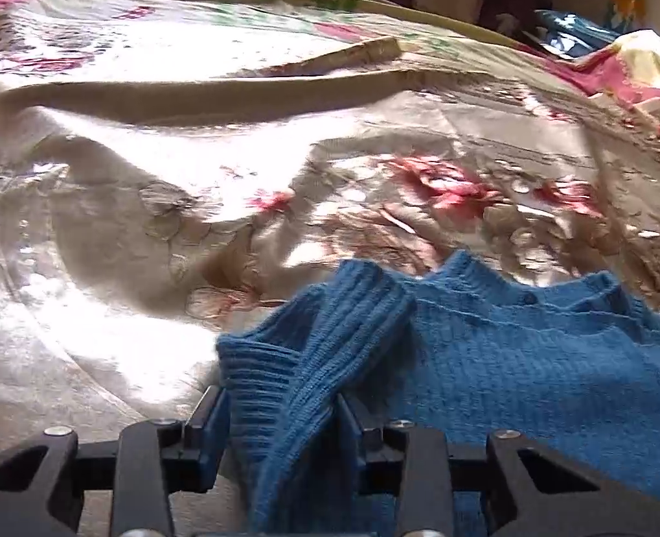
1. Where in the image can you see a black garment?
I can't spot any black garment.
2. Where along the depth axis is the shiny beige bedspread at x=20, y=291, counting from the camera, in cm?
19.5 centimeters
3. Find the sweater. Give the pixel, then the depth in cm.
x=570, y=388, 19.7 centimeters
